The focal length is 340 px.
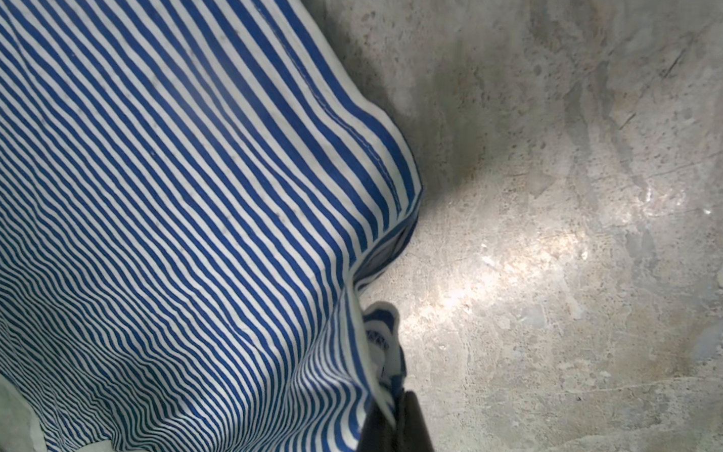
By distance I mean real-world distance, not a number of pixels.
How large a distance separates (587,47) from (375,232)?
0.10m

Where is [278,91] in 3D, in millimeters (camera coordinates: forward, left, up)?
(142, 33, 52)

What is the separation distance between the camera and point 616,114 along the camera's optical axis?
0.335 feet

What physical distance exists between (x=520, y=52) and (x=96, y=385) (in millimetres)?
391

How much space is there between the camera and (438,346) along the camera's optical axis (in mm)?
166

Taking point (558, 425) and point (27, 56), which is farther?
point (27, 56)

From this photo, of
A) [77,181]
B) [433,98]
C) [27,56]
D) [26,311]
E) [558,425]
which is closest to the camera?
[433,98]

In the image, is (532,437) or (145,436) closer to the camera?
(532,437)

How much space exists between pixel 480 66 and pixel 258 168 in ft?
0.34

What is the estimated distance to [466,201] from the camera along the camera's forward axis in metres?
0.13

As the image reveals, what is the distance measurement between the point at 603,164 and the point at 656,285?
0.05 meters

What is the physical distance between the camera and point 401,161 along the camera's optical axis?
13.5 cm

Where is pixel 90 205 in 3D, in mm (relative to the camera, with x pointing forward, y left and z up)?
(220, 161, 12)

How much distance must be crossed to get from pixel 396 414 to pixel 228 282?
143 millimetres

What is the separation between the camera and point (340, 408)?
0.20 m

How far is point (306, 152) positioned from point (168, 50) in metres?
0.07

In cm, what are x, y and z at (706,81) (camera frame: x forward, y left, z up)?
(9.0, -10.2, 4.0)

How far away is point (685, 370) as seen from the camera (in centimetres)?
12.4

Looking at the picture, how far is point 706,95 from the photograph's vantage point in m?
0.09

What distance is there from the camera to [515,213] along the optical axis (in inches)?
5.00

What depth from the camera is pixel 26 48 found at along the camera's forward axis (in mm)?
186

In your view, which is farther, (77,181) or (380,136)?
(77,181)

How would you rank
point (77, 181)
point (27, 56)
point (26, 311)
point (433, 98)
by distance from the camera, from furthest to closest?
point (26, 311) > point (77, 181) > point (27, 56) > point (433, 98)
